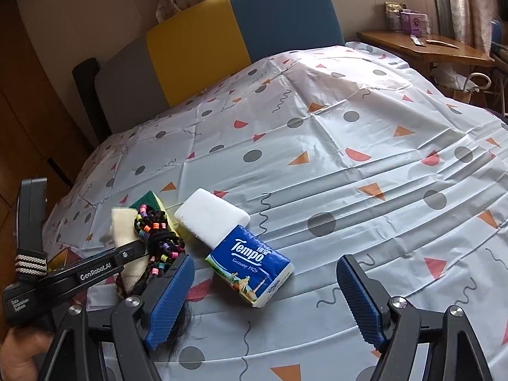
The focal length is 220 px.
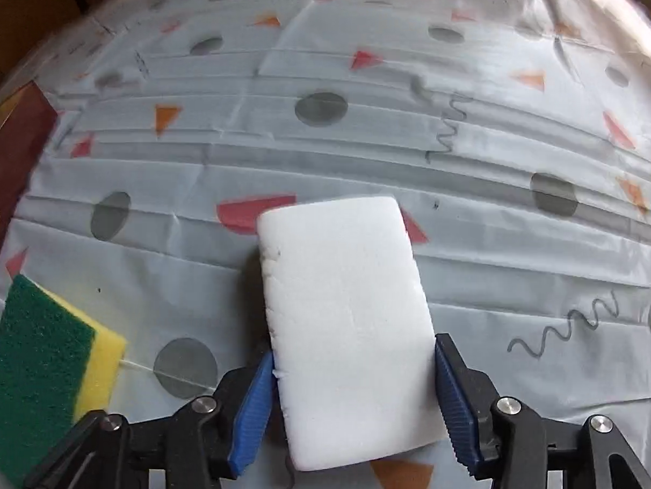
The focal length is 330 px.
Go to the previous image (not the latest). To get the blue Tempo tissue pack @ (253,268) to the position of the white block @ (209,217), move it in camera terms 2.2 inches left, 1.6 inches up and 2.6 inches forward.
